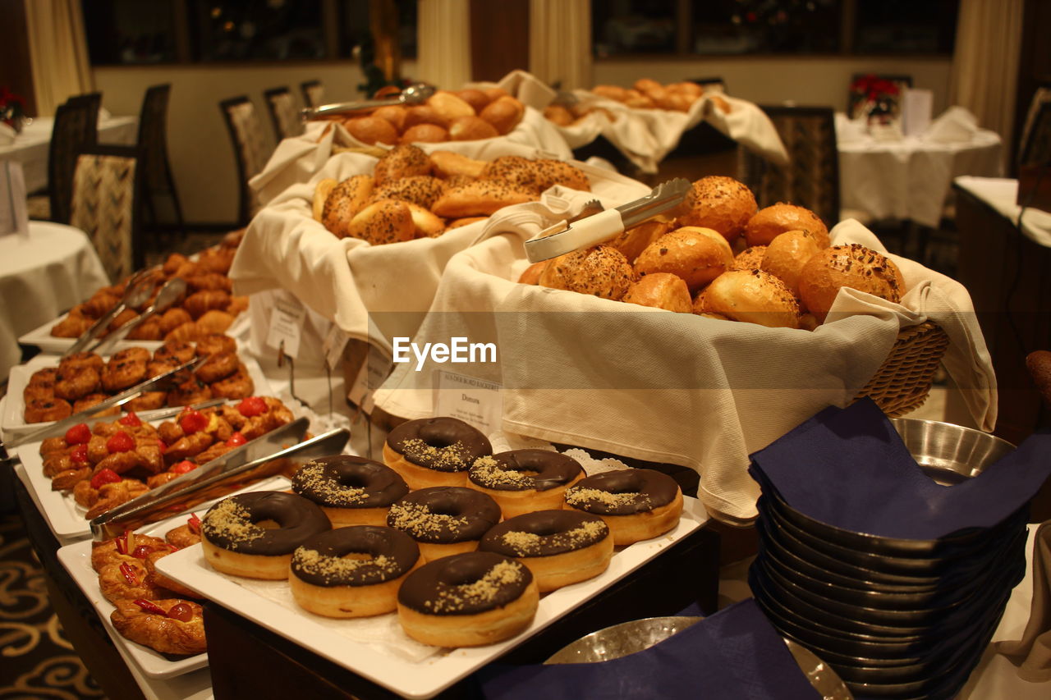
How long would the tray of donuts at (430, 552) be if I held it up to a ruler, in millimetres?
It's 370 millimeters long.
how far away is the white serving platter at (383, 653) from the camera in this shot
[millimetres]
Looks like 789 millimeters.
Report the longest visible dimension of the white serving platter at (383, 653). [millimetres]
Looks like 349 millimeters.
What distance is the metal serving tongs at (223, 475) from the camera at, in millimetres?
The camera is 1099 millimeters from the metal serving tongs at (223, 475).
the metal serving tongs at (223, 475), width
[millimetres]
Around 33 millimeters, I'd say.
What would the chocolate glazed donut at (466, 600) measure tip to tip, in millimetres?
Looks like 89 millimeters.
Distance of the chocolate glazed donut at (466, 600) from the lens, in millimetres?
The camera is 783 millimeters from the chocolate glazed donut at (466, 600).
